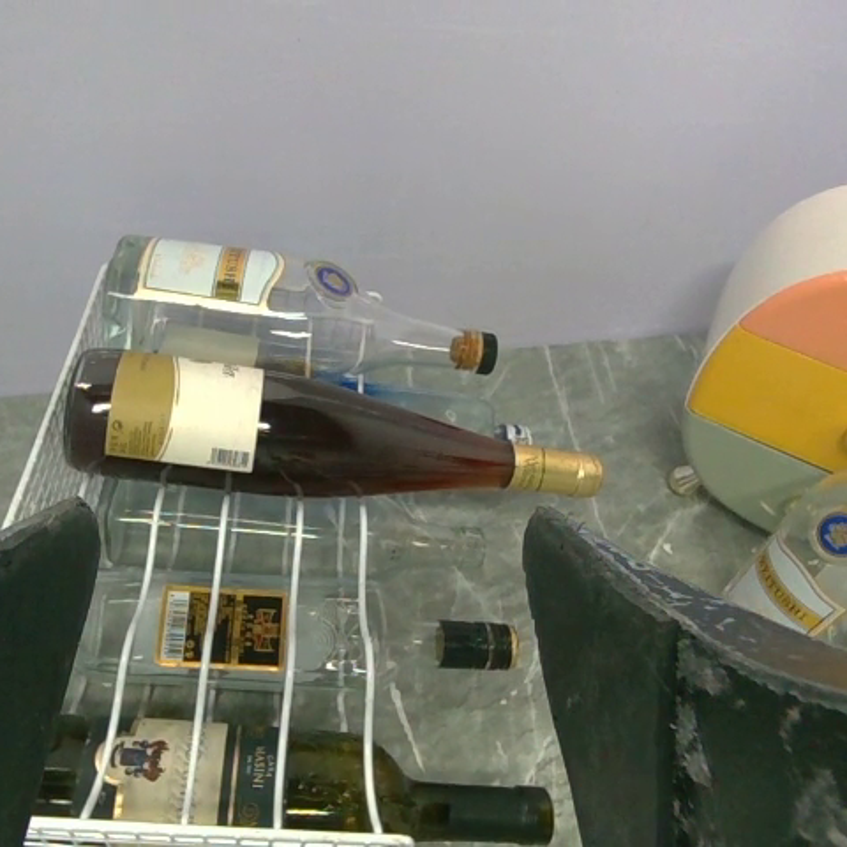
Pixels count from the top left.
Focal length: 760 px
How wide is the brown bottle @ x=184, y=422, for grasping purposes?
6.6 cm
From end to end, how long is the brown bottle @ x=184, y=422?
32.1 cm
